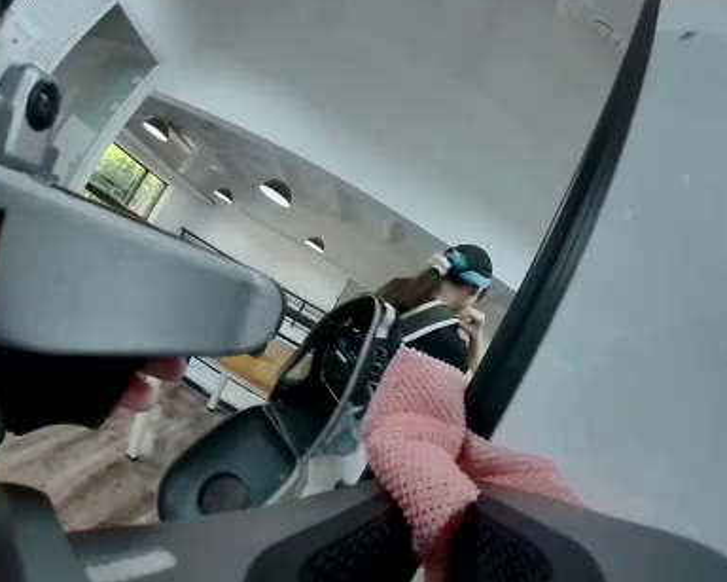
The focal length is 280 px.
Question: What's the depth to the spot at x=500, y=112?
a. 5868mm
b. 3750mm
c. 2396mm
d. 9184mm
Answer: c.

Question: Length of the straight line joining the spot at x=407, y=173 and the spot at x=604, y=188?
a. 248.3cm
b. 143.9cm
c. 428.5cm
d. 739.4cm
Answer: a.

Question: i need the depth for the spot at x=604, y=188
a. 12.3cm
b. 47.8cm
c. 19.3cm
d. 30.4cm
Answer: a.

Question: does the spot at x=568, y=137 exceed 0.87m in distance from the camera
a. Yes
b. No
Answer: a.

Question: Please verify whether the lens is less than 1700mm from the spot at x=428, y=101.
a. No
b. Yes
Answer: a.

